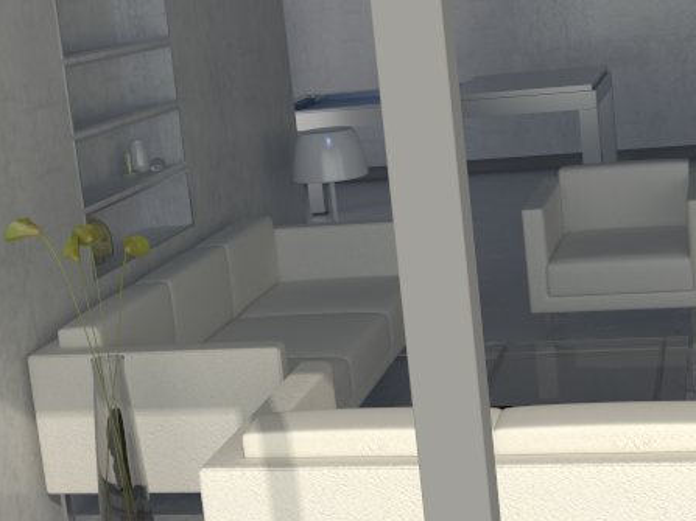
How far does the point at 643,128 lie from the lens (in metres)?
10.0

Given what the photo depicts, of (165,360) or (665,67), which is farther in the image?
(665,67)

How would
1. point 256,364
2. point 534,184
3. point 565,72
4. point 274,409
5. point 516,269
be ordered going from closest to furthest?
point 274,409, point 256,364, point 516,269, point 565,72, point 534,184

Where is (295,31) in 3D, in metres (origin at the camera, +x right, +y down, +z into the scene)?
(-0.41, -1.76, 10.55)

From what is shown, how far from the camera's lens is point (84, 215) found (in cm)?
466

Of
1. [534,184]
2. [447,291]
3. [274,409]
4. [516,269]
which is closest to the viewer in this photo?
[447,291]

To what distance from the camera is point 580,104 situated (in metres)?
7.74

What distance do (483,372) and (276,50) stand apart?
229 inches

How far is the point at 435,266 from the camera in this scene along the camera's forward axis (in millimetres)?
971

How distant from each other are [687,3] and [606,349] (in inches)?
214

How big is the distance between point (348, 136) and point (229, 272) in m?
1.14

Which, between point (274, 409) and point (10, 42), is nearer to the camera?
point (274, 409)

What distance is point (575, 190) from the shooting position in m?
6.14

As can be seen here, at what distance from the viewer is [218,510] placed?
309cm

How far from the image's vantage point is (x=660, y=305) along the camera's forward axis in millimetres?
5562

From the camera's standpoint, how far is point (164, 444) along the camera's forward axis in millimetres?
4153

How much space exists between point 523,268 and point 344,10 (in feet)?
12.6

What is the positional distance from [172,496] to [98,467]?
2.60ft

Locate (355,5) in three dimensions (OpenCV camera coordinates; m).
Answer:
(0.06, -1.94, 10.38)

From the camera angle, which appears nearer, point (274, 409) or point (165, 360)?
point (274, 409)

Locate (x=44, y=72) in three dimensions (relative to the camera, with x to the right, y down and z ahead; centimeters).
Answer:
(-98, -61, 444)

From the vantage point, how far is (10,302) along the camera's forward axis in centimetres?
418

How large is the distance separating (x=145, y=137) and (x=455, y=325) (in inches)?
185
